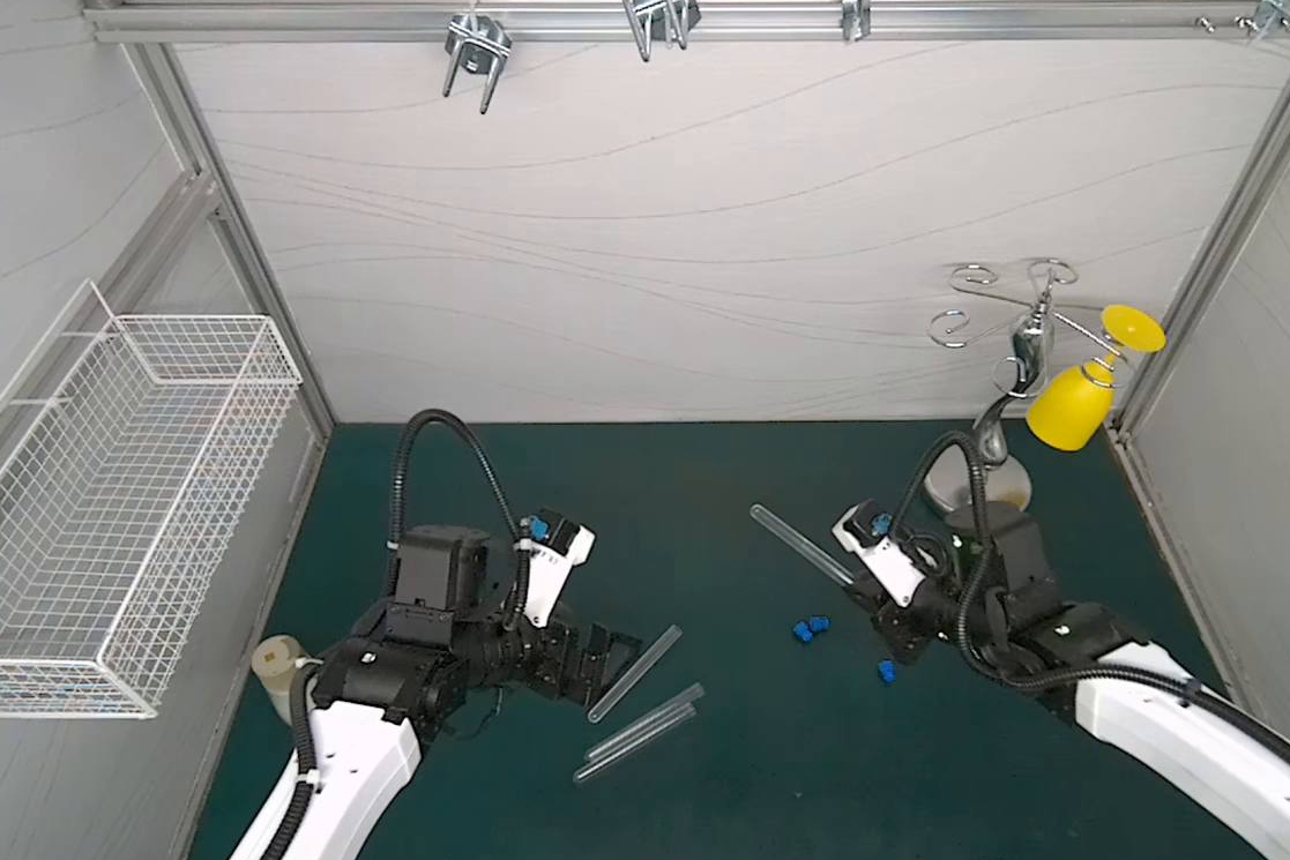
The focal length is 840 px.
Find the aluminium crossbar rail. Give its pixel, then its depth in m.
(1176, 15), 0.830 m
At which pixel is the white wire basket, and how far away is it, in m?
(97, 505), 0.727 m
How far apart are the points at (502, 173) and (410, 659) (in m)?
0.631
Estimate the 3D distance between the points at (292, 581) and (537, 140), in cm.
61.7
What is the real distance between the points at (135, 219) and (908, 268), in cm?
85.4
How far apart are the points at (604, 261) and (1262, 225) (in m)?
0.792
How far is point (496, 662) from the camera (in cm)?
65.3
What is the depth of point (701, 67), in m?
0.879
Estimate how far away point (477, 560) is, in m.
0.627
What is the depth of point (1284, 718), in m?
0.970
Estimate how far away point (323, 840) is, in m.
0.463
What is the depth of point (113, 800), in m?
0.800
